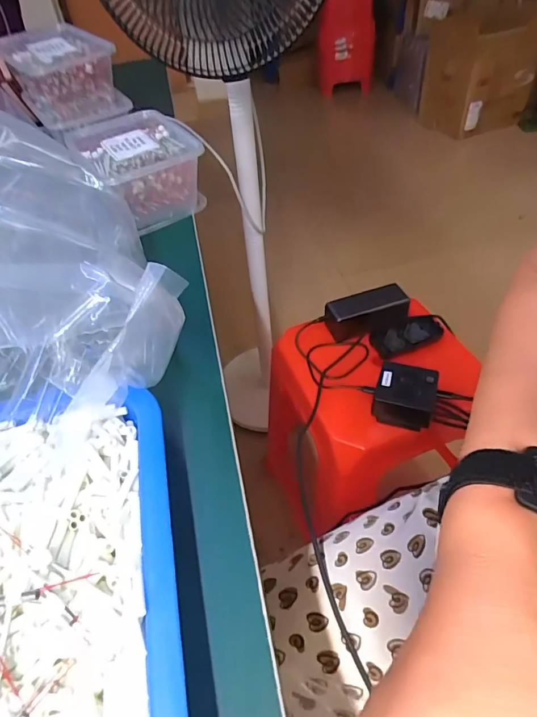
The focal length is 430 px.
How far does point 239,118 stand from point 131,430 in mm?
617

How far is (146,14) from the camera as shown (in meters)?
0.509

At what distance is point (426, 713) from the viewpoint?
0.142 meters

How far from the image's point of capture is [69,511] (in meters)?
0.232

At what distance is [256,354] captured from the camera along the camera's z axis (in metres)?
1.273

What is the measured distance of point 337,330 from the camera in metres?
0.708

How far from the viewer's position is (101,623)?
0.659 feet

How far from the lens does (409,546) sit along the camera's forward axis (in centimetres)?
37.1

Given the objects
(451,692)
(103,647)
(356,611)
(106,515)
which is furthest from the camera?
(356,611)

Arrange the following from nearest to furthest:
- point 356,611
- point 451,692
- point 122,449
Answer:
point 451,692, point 122,449, point 356,611

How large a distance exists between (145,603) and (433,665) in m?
0.122

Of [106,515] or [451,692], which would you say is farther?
[106,515]

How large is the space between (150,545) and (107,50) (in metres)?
0.648

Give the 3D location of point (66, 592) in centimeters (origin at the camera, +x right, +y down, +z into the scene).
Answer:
(-9.6, 11.1, 20.6)

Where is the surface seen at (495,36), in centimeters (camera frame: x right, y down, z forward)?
(95.2, -135.1, 182.2)

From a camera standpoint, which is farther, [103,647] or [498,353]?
[498,353]

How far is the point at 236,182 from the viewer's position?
0.768 meters

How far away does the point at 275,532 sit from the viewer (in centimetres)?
100.0

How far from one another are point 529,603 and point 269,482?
92.0 cm

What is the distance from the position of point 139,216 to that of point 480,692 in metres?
0.491

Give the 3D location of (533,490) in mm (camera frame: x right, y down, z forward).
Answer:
(118, 58, 192)

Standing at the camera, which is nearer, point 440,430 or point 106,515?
point 106,515

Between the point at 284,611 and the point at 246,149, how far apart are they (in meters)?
0.685
